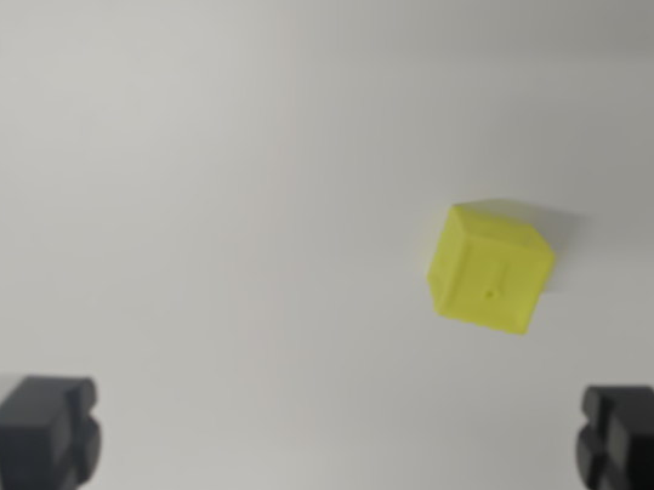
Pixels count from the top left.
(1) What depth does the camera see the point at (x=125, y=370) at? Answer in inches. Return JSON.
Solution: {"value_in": 17.4}
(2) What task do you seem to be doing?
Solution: I seem to be positioning my open gripper near a yellow block, perhaps to pick it up.
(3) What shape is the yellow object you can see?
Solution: It is roughly a cube.
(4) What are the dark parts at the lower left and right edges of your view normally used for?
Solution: They look like gripper fingers, which are used for grasping and holding objects.
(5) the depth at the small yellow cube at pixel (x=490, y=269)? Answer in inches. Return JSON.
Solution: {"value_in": 13.8}
